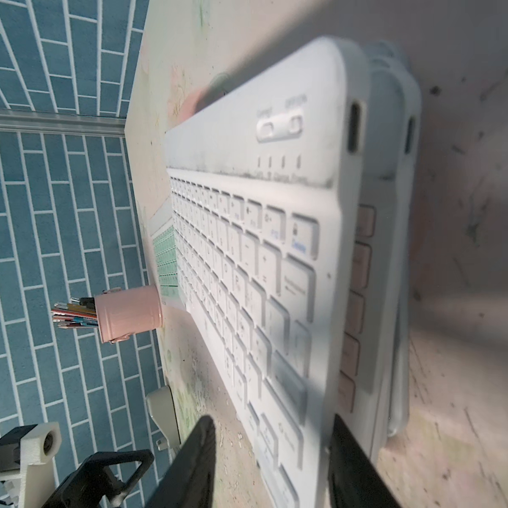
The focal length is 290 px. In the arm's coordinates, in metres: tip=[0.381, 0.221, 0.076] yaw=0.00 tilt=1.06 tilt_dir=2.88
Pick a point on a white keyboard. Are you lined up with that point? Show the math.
White keyboard: at (264, 159)
Going straight down, the gripper lands at: (278, 419)
Gap right in the picture: about -0.010 m
Gap up in the picture: about 0.080 m
Picture right, in the arm's axes = (cos(yaw), sin(yaw)) = (cos(0.00), sin(0.00)) = (1.000, 0.000)
Picture up, in the arm's axes = (-sin(yaw), cos(yaw)) = (0.000, 1.000)
Move = gap right * picture right + gap up * picture up = -0.010 * (1.000, 0.000) + 0.080 * (0.000, 1.000) = (-0.010, 0.080) m
Goal = tip + move = (0.381, 0.221) + (-0.010, 0.080) = (0.371, 0.301) m
Length of the move = sqrt((-0.010)^2 + 0.080^2) = 0.081 m
Lined up (within 0.02 m)? 0.081 >= 0.02, so no
